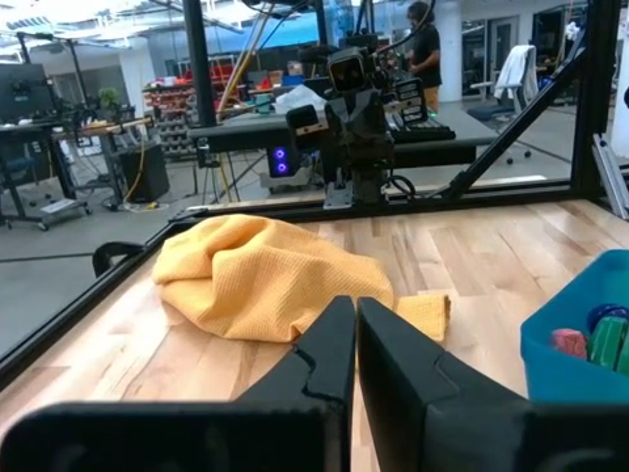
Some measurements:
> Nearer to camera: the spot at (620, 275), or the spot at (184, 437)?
spot at (184, 437)
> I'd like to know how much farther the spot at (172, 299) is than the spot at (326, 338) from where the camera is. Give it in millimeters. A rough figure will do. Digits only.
421
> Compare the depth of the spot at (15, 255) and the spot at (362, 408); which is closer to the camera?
spot at (362, 408)
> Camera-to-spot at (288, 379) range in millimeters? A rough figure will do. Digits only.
64
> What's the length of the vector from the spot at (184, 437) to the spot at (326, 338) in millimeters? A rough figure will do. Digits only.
45
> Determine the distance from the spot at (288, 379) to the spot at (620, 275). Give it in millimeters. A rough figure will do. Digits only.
417
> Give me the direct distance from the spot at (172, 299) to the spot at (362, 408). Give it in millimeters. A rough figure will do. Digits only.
280
